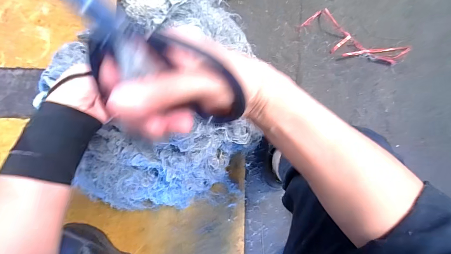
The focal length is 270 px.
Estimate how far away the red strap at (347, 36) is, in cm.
84.1
